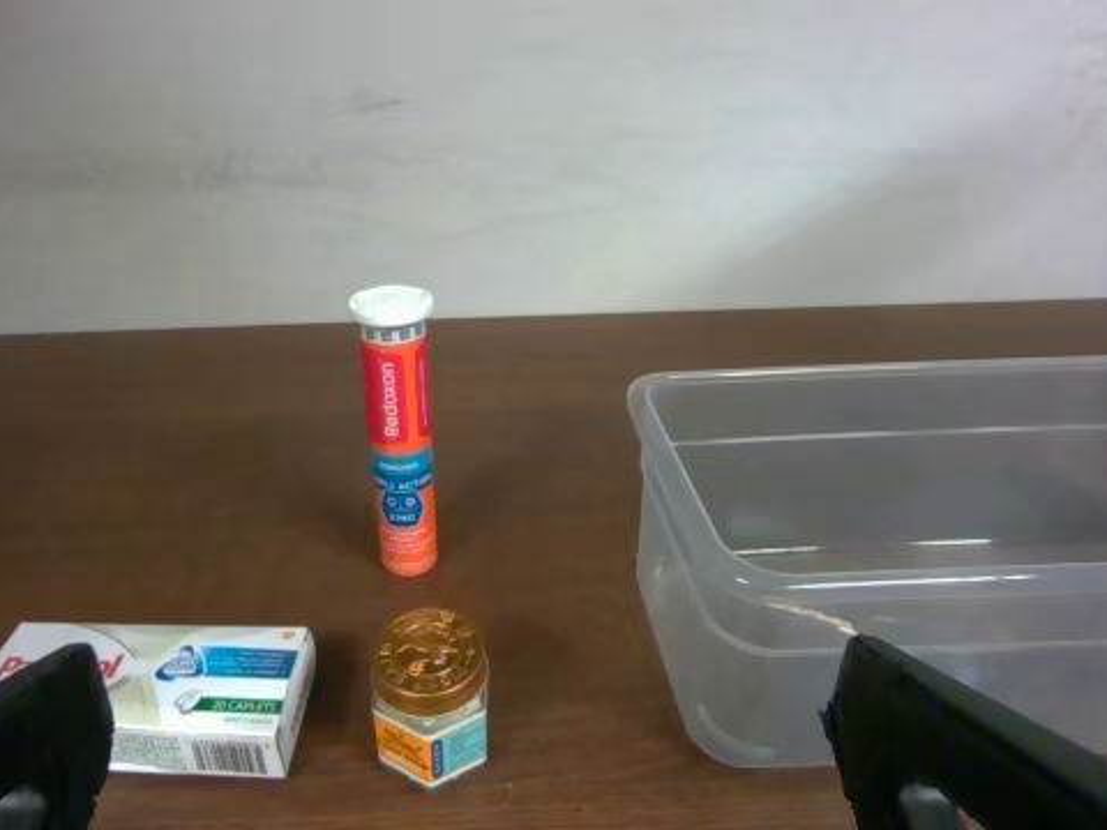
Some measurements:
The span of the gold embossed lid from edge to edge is 1.5 in.
